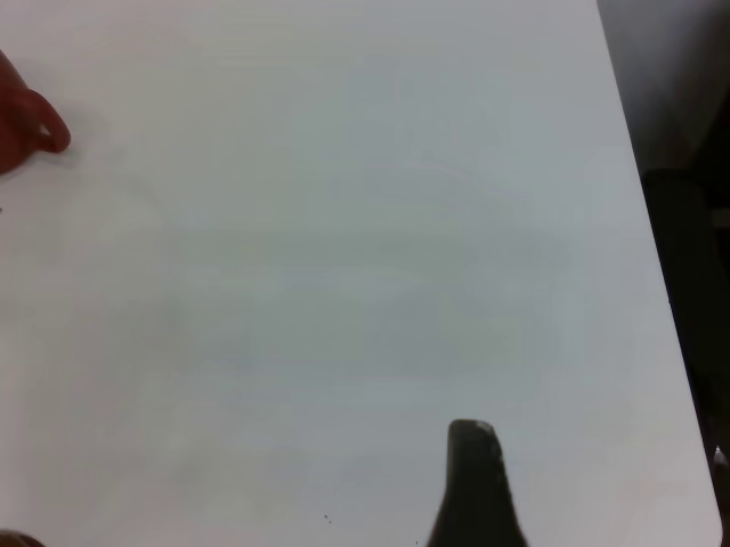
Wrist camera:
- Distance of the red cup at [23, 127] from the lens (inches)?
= 21
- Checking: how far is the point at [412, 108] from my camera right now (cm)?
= 61
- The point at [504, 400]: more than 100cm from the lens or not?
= nope
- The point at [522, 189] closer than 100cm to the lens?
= yep
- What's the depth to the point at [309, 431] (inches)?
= 18
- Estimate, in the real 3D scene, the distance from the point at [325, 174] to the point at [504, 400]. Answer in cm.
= 23
